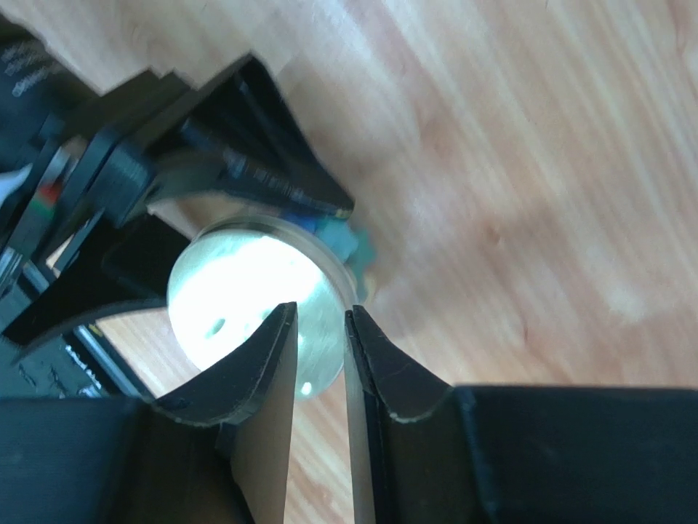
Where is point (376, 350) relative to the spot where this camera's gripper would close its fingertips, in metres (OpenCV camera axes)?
(0.016, 0.003, -0.047)

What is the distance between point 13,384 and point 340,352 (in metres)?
0.335

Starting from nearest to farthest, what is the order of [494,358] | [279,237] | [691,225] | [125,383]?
[279,237] → [691,225] → [494,358] → [125,383]

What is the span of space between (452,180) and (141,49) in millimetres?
167

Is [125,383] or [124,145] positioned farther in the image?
[125,383]

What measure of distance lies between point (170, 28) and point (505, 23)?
6.00 inches

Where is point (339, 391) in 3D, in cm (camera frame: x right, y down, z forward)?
(-0.6, 7.8, 28.4)

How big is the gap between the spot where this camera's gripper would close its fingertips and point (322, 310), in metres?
0.031

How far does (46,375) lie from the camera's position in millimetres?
355

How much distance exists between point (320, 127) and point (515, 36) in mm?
89

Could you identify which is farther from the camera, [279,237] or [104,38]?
[104,38]

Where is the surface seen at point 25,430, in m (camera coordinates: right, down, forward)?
(-0.023, 0.012, 0.031)

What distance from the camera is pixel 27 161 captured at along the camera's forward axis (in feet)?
0.412

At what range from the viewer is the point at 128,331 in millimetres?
313

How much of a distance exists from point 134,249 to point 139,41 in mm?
105

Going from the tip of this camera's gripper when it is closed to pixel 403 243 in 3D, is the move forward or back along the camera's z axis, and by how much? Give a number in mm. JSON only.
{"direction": "forward", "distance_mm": 84}

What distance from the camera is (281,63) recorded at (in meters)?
0.213

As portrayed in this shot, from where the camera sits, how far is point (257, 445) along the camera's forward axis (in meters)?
0.071

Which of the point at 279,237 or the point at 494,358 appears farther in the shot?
the point at 494,358

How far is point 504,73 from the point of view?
19.2cm

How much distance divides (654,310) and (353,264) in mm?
135

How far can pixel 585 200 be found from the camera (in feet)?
0.668

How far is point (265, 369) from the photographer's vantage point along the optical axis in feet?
0.297

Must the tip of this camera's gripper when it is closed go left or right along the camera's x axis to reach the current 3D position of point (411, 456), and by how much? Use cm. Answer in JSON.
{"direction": "right", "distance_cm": 1.6}

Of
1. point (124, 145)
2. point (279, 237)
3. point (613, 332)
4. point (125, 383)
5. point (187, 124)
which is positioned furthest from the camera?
point (125, 383)

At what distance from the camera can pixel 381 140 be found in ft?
0.708

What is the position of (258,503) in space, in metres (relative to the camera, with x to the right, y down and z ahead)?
(-0.014, 0.037, 0.072)
